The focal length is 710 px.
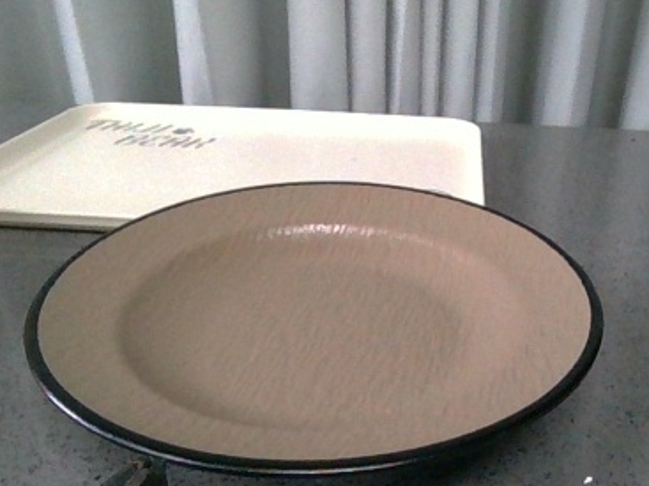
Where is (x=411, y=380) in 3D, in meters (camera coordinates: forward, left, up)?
(0.268, -0.034, -0.054)

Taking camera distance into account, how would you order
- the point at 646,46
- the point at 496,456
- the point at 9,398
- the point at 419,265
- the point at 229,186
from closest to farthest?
the point at 496,456
the point at 9,398
the point at 419,265
the point at 229,186
the point at 646,46

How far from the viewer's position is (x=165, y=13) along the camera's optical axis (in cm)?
74.1

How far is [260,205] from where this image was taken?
37.5 centimetres

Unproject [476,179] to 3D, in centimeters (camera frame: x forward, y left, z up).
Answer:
(52.2, -11.3, 4.7)

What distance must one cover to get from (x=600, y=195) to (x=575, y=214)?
53 mm

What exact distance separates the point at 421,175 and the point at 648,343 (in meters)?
0.262

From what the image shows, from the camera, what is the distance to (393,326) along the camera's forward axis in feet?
1.019

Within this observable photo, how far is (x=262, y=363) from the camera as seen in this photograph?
0.939ft

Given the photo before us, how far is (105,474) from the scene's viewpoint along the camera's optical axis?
26.0cm

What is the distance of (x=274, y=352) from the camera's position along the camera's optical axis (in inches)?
11.52

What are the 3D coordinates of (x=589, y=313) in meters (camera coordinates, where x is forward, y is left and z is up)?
(0.263, -0.102, -0.027)

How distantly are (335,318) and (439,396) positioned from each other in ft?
0.249

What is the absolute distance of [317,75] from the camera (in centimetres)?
70.6

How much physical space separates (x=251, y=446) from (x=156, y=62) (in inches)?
25.00

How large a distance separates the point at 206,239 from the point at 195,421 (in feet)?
0.480

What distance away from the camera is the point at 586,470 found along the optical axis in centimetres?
25.1

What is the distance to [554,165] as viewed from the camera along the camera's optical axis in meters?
0.591

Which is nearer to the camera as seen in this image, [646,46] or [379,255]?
[379,255]

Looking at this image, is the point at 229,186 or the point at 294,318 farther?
the point at 229,186

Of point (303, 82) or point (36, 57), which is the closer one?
point (303, 82)

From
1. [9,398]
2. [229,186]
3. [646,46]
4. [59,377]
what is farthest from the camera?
[646,46]

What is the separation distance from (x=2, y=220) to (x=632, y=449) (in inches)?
15.96
